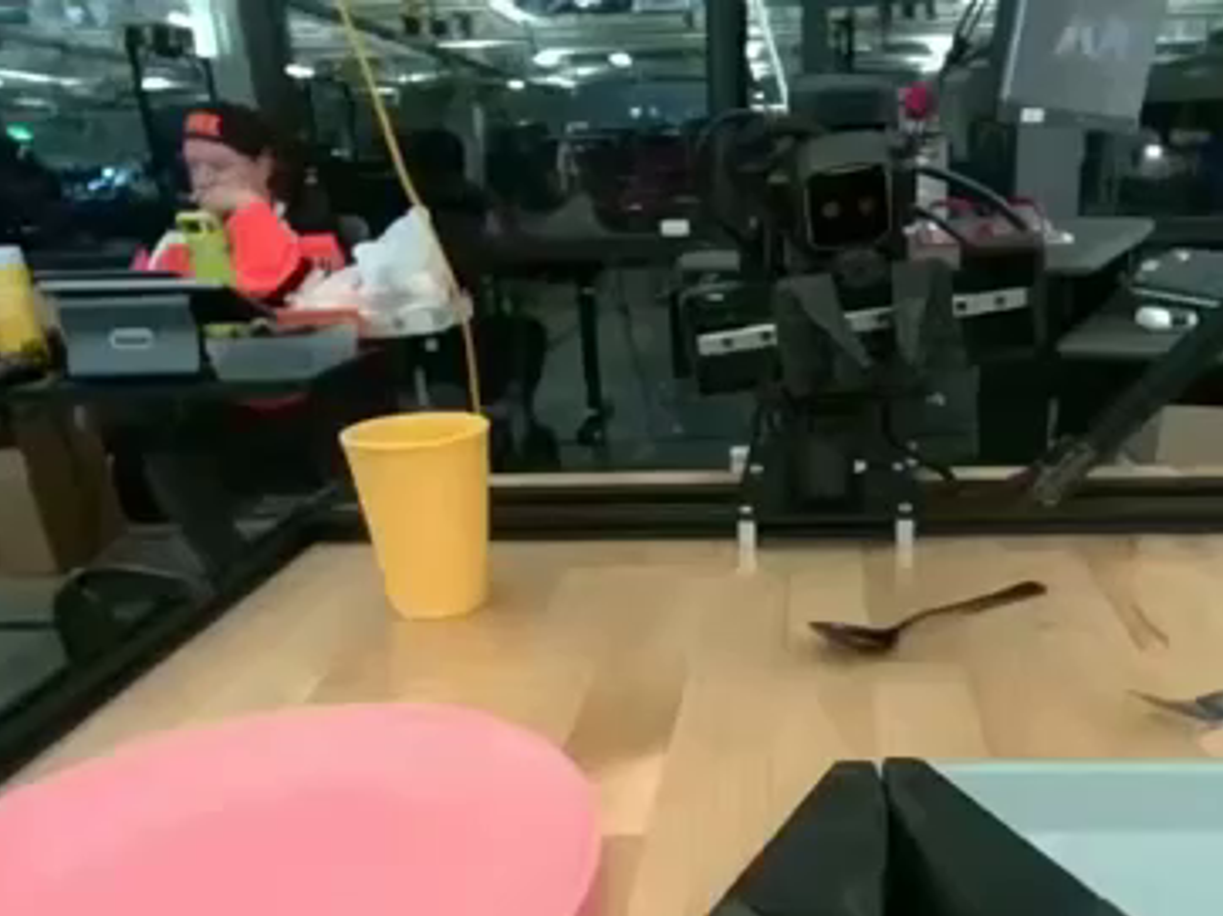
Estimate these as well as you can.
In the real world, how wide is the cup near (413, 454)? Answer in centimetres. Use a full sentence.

The width across the cup near (413, 454) works out to 6.7 centimetres.

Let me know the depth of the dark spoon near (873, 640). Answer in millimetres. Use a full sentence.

Measured from the camera, the dark spoon near (873, 640) is 587 millimetres away.

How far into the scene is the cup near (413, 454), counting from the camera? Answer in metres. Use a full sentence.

The estimated depth of the cup near (413, 454) from the camera is 0.603 metres.

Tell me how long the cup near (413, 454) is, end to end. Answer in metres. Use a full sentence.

The real-world length of the cup near (413, 454) comes to approximately 0.119 metres.

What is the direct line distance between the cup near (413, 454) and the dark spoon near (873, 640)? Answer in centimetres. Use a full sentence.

The cup near (413, 454) and the dark spoon near (873, 640) are 27.3 centimetres apart.

